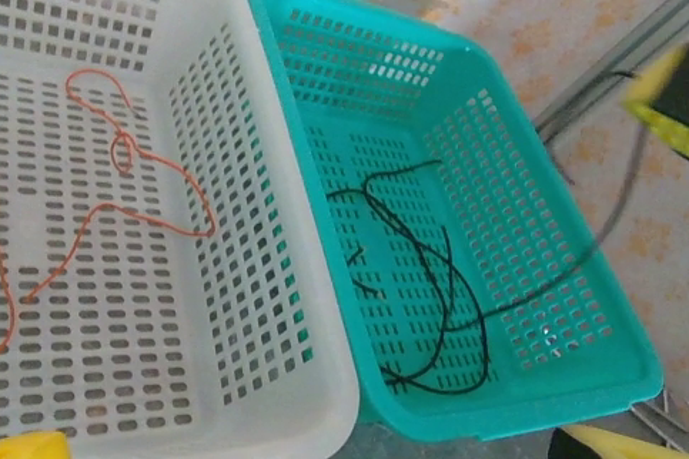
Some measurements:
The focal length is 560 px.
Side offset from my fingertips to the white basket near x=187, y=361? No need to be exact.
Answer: That's 7 centimetres to the left.
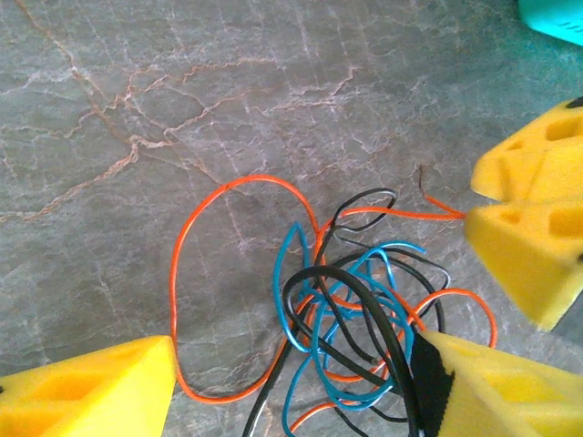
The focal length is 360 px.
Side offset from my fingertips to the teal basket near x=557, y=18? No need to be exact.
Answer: That's 16 centimetres to the right.
